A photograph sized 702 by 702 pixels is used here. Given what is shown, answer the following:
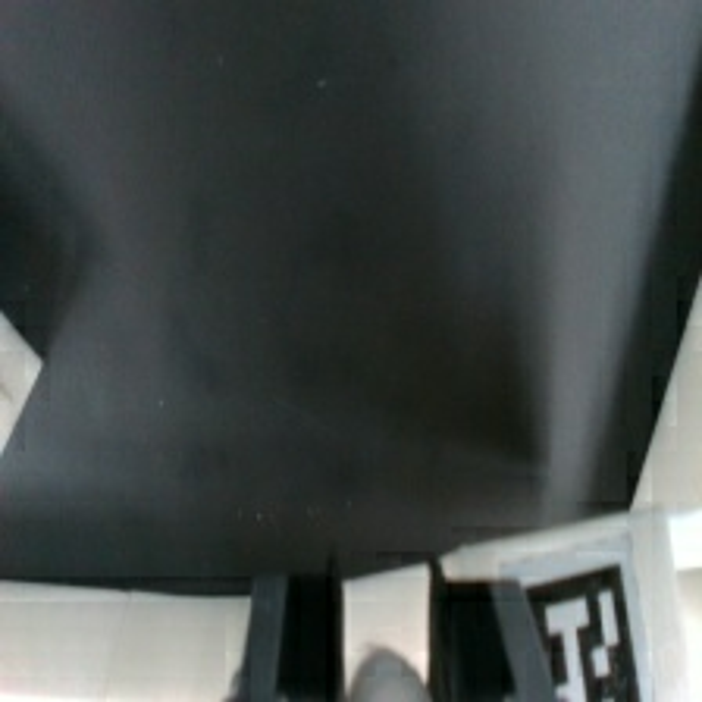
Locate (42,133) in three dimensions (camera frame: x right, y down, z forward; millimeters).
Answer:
(-91, -35, 144)

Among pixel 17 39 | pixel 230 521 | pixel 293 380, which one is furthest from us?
pixel 230 521

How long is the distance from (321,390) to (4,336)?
0.103 meters

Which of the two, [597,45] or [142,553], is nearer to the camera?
[597,45]

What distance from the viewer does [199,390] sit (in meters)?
0.176

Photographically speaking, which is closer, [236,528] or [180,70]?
[180,70]

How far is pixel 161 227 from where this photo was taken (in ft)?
0.507

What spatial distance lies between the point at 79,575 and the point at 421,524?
14.2 centimetres

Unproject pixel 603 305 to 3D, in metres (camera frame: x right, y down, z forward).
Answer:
(0.082, -0.007, 0.164)

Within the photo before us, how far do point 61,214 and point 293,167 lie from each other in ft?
0.238

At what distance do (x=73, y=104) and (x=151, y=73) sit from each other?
0.079ft

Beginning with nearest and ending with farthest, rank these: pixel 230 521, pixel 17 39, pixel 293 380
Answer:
pixel 17 39 → pixel 293 380 → pixel 230 521

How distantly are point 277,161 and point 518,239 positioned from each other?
3.00 inches

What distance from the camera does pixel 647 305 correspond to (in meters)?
0.164

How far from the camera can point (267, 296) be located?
163 millimetres

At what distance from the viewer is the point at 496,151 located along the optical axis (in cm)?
14.7

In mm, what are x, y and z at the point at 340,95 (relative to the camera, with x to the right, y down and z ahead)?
(-5, -40, 141)

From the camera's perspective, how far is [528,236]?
15.6 centimetres

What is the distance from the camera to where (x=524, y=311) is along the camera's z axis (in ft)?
0.543

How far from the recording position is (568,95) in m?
0.141

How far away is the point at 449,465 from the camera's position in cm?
18.8

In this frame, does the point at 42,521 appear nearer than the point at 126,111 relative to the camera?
No

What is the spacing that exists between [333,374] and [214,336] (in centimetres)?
4.1
